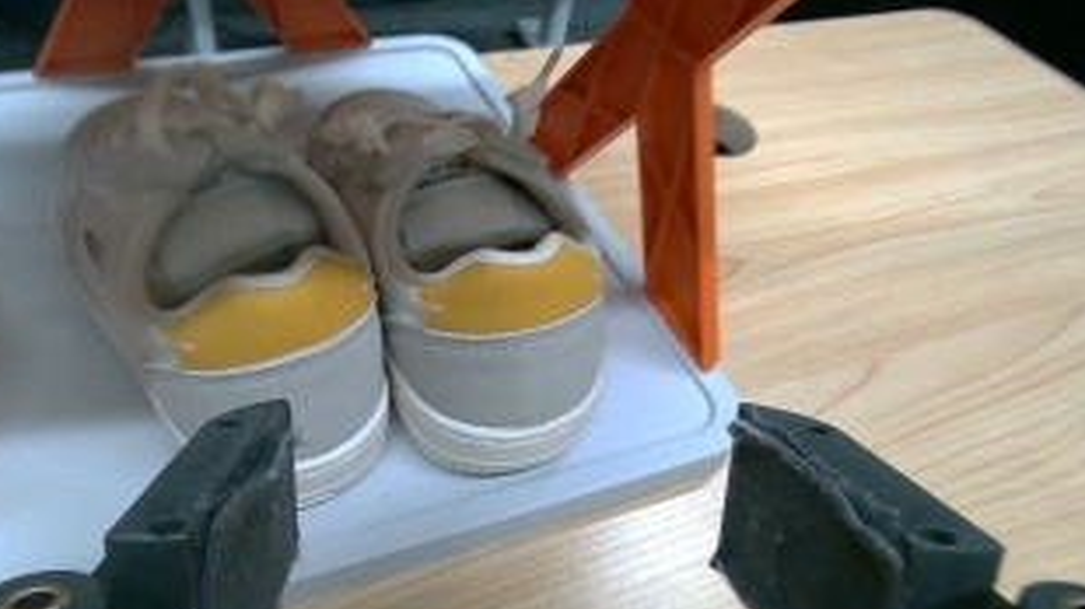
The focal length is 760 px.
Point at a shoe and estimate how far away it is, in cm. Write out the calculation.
Pixel: (211, 246)
Edge pixels: (142, 91), (325, 496)
Apparent size = sqrt((325 - 142)^2 + (496 - 91)^2) = 444 px
Real size: about 11.5 cm
Distance = focal length * real size / apparent size = 760 * 11.5 / 444 = 19.7 cm
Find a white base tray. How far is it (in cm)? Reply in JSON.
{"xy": [43, 439], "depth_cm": 21.3}
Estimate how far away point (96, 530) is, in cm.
19.8
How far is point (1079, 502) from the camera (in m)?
0.25
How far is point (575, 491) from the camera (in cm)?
21.7
